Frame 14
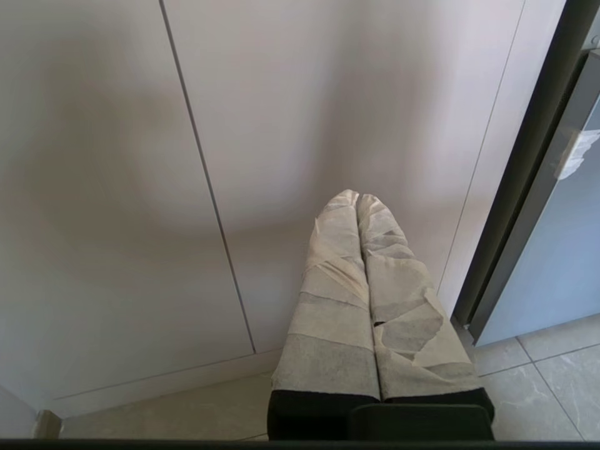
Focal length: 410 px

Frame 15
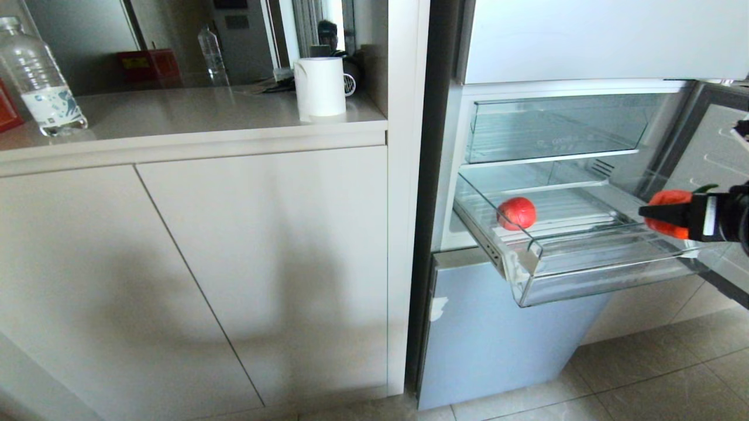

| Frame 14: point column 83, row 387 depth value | 89 centimetres |
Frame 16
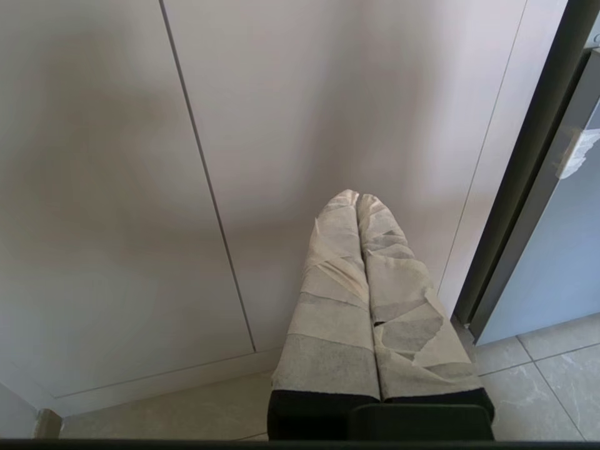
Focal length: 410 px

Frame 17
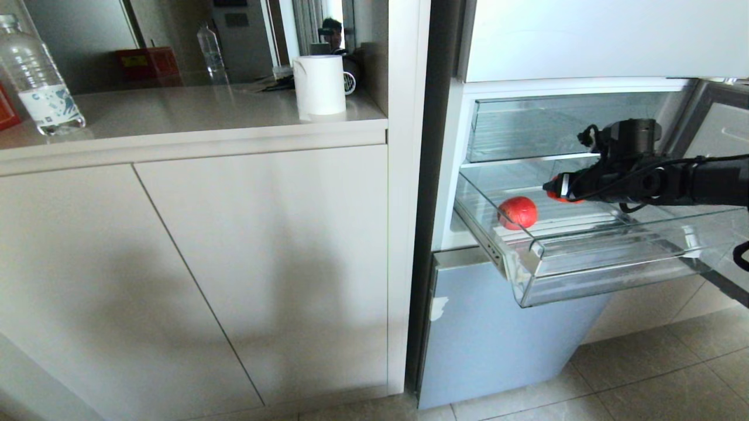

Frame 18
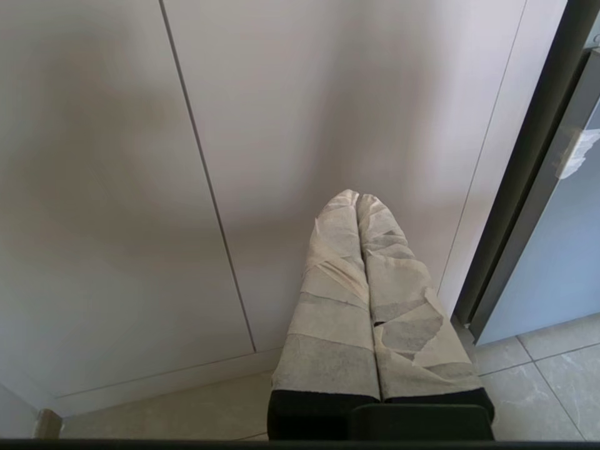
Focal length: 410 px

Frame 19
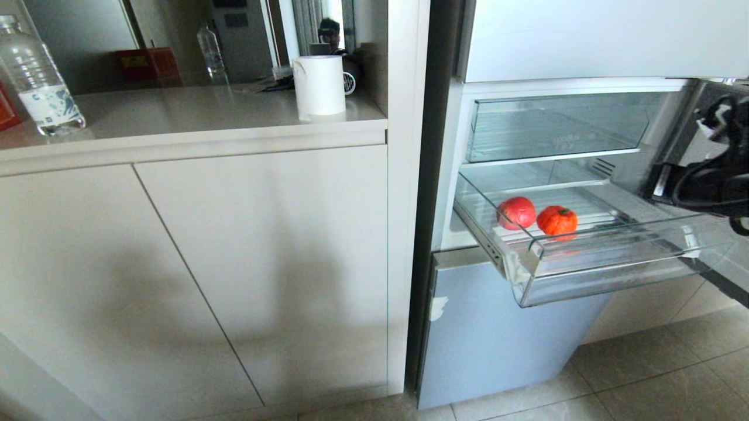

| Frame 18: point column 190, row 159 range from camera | 58 centimetres |
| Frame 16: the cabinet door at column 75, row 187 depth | 56 centimetres |
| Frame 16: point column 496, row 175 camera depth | 75 centimetres |
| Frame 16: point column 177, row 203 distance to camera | 62 centimetres |
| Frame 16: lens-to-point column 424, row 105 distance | 60 centimetres |
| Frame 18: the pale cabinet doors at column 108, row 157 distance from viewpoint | 54 centimetres |
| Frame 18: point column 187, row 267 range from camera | 72 centimetres |
